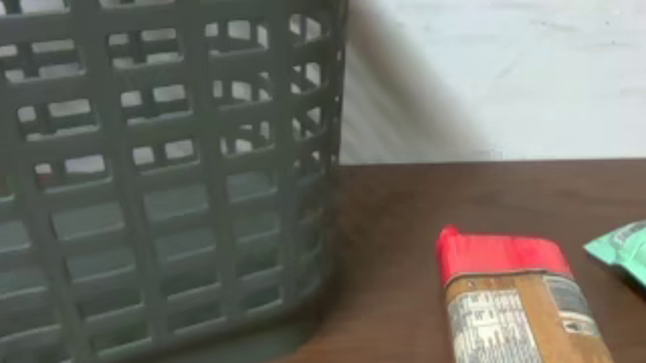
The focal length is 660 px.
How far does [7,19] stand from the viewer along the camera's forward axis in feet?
0.817

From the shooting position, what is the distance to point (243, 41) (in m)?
0.283

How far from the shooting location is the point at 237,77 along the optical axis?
288mm

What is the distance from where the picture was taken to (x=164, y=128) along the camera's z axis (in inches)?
11.27

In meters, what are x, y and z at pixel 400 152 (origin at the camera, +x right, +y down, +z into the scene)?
(0.076, -0.027, 0.627)

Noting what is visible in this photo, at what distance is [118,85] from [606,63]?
0.457 m

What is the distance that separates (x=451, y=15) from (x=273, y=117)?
32.1cm

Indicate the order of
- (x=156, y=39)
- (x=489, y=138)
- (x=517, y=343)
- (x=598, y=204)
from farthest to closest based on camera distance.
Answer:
(x=489, y=138), (x=598, y=204), (x=517, y=343), (x=156, y=39)

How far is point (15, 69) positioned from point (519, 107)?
0.448 meters

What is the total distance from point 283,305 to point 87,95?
150 millimetres

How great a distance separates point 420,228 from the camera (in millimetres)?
509

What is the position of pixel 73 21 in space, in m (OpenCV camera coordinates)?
(-0.088, -0.057, 0.256)

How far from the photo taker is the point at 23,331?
0.309 meters

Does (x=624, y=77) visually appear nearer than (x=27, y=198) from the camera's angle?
No

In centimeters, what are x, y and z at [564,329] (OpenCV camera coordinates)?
(13.0, 8.0, 33.5)

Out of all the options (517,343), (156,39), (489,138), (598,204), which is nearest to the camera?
(156,39)

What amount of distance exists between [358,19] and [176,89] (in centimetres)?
32.9

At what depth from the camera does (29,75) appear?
0.263m

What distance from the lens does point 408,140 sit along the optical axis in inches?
24.49

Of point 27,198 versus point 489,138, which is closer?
point 27,198

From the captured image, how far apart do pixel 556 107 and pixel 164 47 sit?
424 mm

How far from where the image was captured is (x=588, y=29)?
56.4cm

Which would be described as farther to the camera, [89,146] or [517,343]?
[517,343]
